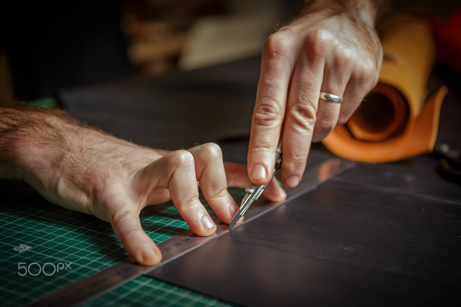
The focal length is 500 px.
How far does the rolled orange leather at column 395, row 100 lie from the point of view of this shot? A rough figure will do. That's 44 centimeters.
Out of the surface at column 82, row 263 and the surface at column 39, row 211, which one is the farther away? I'd go with the surface at column 39, row 211.
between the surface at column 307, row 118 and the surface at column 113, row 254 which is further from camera It would be the surface at column 307, row 118.
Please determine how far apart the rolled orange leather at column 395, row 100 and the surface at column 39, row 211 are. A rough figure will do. ~31 centimeters
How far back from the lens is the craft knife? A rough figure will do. That's 32 centimeters.
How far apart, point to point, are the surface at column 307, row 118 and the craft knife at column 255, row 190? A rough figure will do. It comes to 6 centimeters.
